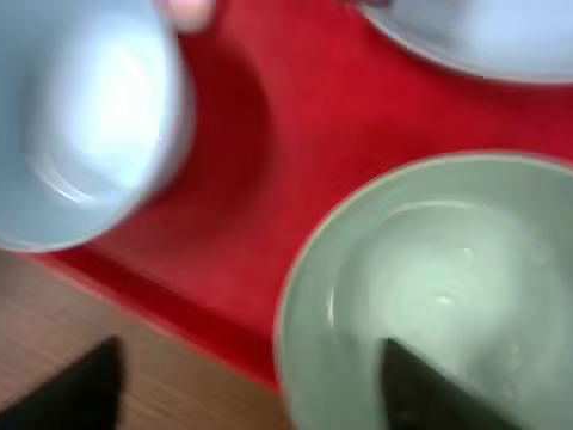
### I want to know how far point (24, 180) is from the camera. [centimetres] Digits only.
17.2

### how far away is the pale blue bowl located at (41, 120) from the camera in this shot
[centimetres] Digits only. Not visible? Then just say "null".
17.5

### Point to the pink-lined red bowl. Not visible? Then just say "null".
null

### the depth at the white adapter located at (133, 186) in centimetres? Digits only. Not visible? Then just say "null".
null

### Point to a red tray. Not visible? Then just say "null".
(266, 143)

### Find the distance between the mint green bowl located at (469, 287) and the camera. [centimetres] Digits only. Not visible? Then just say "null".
15.8

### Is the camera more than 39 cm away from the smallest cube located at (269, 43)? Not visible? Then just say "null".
null

